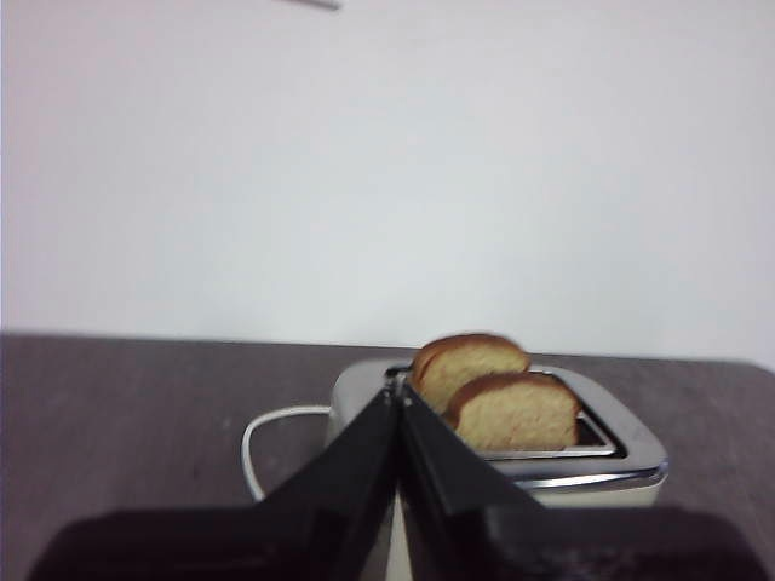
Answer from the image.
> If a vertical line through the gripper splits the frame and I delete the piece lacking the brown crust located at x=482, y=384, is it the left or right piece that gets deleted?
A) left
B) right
A) left
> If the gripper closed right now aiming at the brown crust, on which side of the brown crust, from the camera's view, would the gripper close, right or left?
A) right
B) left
B) left
